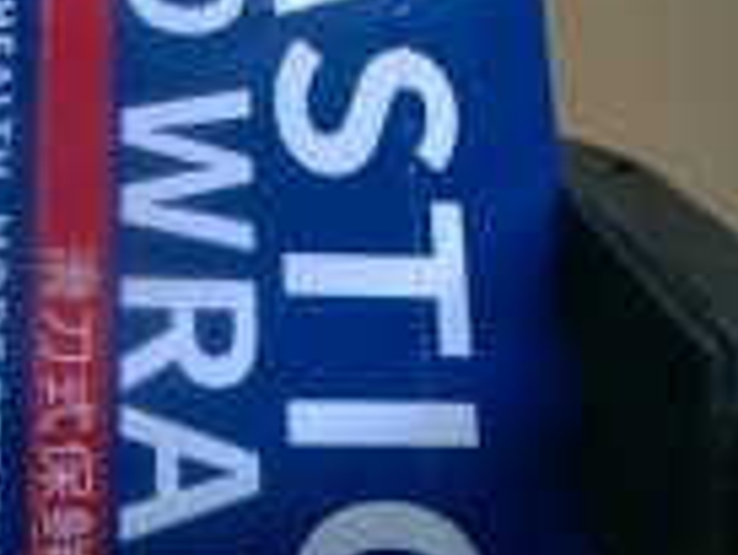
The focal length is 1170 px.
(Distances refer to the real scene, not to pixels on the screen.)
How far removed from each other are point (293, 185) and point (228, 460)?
2.1 centimetres

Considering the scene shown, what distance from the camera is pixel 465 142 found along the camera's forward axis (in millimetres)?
96

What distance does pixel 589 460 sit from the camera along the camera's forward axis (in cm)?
9.5

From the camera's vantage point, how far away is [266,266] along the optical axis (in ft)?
0.29

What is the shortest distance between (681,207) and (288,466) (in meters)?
0.04

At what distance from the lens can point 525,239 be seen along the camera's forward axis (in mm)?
96

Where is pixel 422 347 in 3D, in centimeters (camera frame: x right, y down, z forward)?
(0.4, 0.5, 9.3)

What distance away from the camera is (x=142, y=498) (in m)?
0.08

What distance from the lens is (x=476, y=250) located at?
0.312 ft

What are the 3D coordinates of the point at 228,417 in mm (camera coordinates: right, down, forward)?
(-10, 10, 87)

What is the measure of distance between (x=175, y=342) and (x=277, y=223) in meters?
0.01

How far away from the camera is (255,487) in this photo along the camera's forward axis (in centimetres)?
8.7

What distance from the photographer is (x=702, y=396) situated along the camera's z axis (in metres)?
0.08
